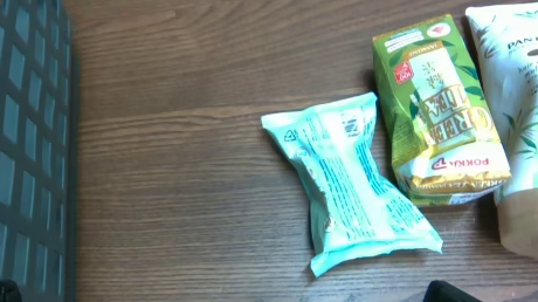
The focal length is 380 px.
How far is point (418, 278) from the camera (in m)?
0.255
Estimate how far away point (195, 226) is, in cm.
29.4
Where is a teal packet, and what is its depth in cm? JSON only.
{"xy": [370, 224], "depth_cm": 23.9}
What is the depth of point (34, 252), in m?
0.217
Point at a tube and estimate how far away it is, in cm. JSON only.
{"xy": [525, 33], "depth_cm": 27.2}
